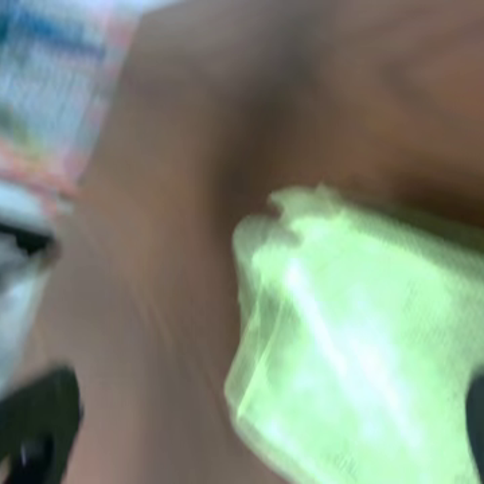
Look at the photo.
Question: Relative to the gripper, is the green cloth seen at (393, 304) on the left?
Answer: nope

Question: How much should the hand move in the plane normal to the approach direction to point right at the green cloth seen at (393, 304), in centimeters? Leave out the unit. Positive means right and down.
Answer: (4.8, 2.0)

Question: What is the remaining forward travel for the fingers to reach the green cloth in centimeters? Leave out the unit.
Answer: 7.0

